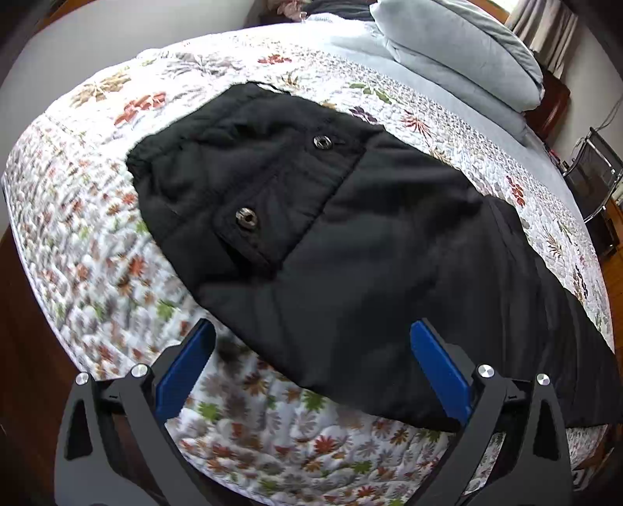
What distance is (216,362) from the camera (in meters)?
0.11

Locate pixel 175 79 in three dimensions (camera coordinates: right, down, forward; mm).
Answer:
(-202, -265, 242)

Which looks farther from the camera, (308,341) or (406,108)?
(406,108)

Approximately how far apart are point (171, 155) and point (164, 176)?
0.02 m

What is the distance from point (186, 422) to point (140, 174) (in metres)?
0.14

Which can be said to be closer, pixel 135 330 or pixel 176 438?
pixel 176 438

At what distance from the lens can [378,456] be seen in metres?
0.10

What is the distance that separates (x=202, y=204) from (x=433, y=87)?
861 millimetres

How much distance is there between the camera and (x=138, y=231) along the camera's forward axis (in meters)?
0.13

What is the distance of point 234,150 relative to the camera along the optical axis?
130mm

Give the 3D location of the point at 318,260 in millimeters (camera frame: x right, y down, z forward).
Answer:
(4, 2, 121)

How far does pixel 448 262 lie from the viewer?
5.45 inches

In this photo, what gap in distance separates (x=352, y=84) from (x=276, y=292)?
1.492 ft

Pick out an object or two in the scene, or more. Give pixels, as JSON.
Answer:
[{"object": "white floral quilt", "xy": [90, 217]}]

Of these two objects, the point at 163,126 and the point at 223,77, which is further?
the point at 223,77

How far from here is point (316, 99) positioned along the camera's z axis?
0.29 m

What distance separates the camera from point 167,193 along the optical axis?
105 mm

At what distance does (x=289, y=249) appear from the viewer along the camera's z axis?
0.12m
